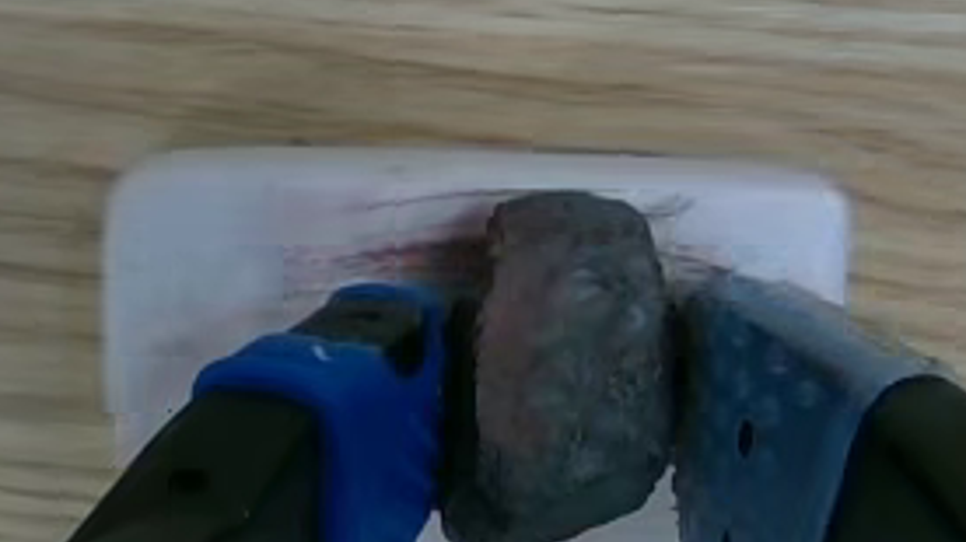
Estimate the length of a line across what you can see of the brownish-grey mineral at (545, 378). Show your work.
True span ~ 1.9 cm
Edges: (461, 373), (674, 387)
Span in pixels = sqrt((674 - 461)**2 + (387 - 373)**2) = 213 px
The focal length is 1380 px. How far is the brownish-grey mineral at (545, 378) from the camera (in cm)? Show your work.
Depth = focal length * true span / span in pixels = 1380 * 1.9 / 213 = 12.3 cm
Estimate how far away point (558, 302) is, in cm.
12.1
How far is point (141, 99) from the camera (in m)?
0.12
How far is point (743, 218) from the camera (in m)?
0.12
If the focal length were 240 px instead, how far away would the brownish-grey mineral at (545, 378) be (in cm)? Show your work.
Depth = focal length * true span / span in pixels = 240 * 1.9 / 213 = 2.1 cm
